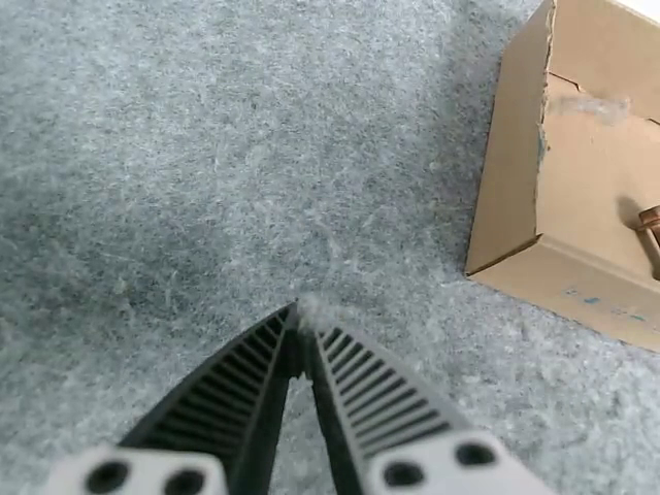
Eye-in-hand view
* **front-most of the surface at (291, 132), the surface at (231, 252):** the surface at (231, 252)
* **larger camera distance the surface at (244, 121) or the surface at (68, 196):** the surface at (244, 121)
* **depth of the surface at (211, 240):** 19.0 cm
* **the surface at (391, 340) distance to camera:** 19.3 cm
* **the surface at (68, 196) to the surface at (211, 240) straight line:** 5.7 cm
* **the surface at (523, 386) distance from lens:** 20.1 cm
